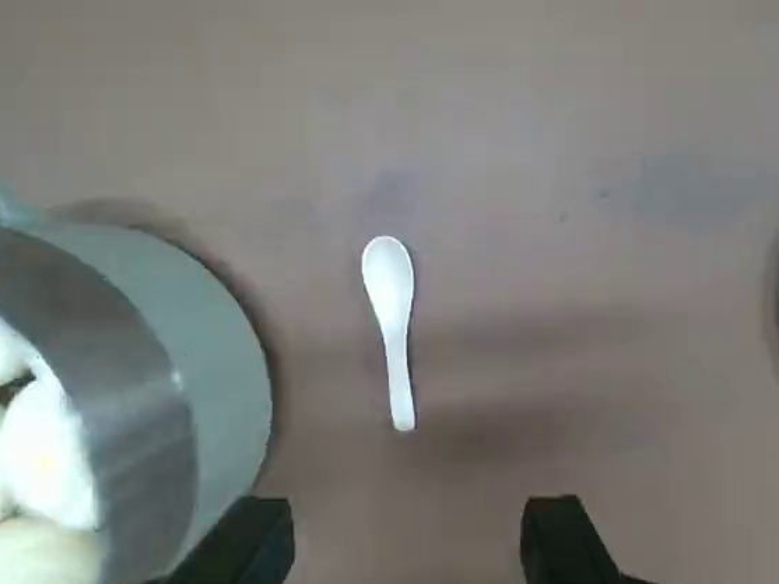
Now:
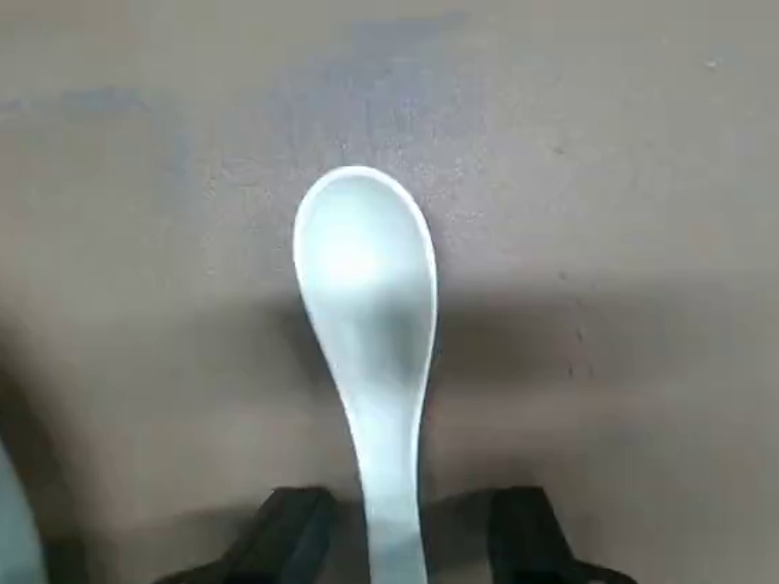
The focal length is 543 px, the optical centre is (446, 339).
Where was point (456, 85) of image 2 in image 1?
[421, 202]
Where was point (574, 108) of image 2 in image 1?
[465, 210]
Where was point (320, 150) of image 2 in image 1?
[370, 226]
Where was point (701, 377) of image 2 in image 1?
[518, 313]
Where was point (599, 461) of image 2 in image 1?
[479, 346]
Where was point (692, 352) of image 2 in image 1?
[514, 303]
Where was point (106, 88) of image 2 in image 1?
[290, 204]
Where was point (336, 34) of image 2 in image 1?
[376, 184]
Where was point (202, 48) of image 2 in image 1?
[326, 189]
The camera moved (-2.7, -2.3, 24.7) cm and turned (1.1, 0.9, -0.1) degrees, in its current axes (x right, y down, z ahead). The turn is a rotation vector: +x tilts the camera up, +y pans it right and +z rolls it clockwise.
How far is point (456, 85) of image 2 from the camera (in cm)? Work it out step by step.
In image 1: (421, 202)
Lens distortion: small
With the camera's turn undone = (421, 202) rotated by (-1.1, -0.9, 0.1) degrees = (413, 213)
Shift in y = 213 - 85 = 128 px
Pixels from centre = 213 - 339 = -126 px
Depth = (focal length · move down - pixels from centre · move ahead) / shift = (543 · (-2.3) - (-126) · 24.7) / 128 = (-1248.9 - (-3112.2)) / 128 = 1863.3 / 128 = 14.6 cm
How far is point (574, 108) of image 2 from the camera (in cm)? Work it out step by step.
In image 1: (465, 210)
Lens distortion: small
With the camera's turn undone = (465, 210) rotated by (-1.1, -0.9, 0.1) degrees = (457, 221)
Shift in x = 457 - 574 = -117 px
Pixels from centre = 457 - 446 = 11 px
Depth = (focal length · move right - pixels from centre · move ahead) / shift = (543 · (-2.7) - 11 · 24.7) / (-117) = (-1466.1 - 271.7) / (-117) = -1737.8 / (-117) = 14.9 cm
